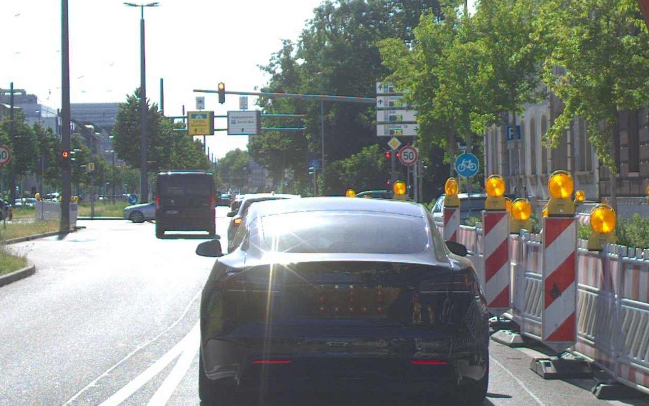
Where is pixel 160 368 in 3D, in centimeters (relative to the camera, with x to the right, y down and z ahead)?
(-139, 138, 1505)

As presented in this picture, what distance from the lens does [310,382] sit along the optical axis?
1126 cm

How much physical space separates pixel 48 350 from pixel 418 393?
622 cm

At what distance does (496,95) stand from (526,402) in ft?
97.4

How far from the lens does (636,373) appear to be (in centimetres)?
1279

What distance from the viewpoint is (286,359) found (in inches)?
436

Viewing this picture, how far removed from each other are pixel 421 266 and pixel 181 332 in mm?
7587

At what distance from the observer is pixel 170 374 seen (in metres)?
14.6

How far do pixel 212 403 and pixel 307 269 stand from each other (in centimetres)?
123

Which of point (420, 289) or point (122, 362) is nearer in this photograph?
point (420, 289)

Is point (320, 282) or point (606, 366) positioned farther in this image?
point (606, 366)

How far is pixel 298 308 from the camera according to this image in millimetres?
11048

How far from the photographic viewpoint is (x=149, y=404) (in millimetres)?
12408

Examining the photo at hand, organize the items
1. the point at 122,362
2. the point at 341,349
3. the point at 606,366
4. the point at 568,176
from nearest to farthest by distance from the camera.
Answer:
the point at 341,349 → the point at 606,366 → the point at 122,362 → the point at 568,176

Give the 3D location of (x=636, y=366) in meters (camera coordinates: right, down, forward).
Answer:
(2.26, 1.18, 12.84)

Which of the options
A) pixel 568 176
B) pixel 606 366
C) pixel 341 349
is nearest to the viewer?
pixel 341 349

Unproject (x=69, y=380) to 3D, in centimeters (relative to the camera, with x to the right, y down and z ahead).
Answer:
(-198, 137, 1387)

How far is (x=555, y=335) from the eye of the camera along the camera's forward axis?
14240mm

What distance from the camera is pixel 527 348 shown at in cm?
1706

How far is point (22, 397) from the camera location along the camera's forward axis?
1262 cm

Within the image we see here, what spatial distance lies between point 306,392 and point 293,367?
0.22 metres

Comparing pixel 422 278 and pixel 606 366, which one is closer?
pixel 422 278

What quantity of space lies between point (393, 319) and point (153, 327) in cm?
820
